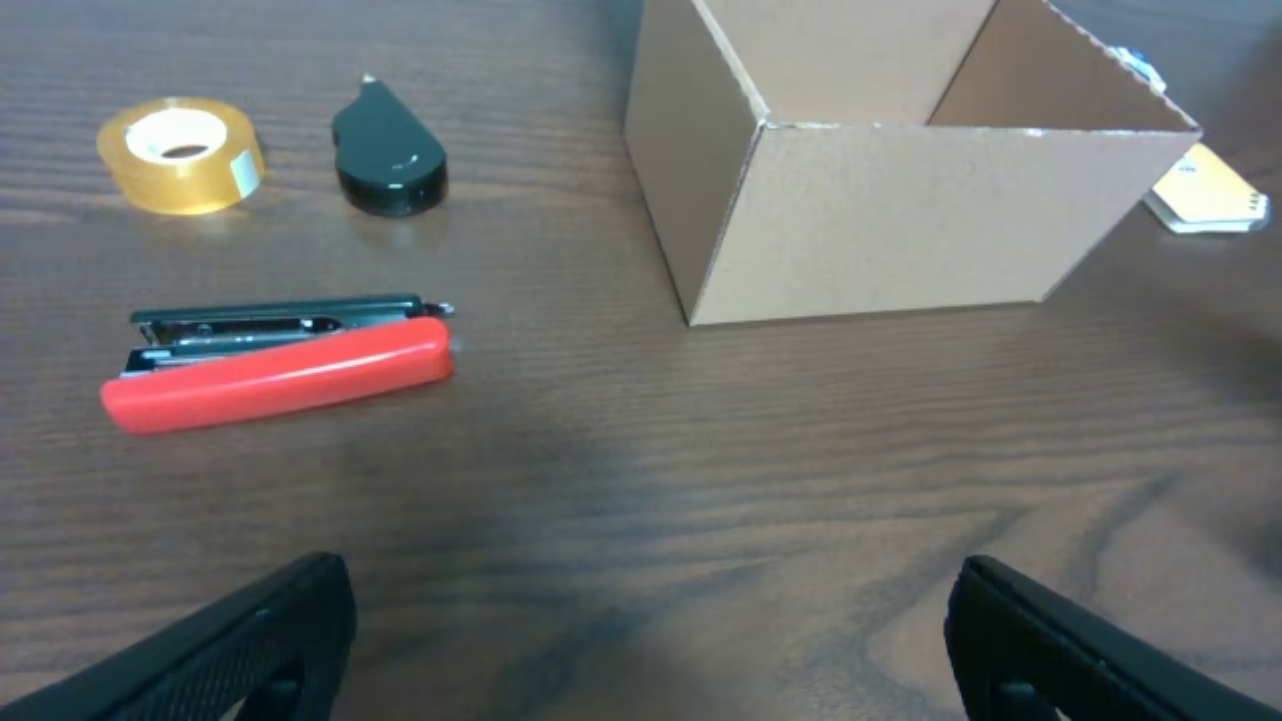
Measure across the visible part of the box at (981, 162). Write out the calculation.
Physical size ≈ 22.4 cm
Edges: (633, 162), (1174, 162)
Apparent size = 1174 − 633 = 541 px
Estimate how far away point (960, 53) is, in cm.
34.2
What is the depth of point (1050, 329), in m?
0.32
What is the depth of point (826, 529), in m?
0.23
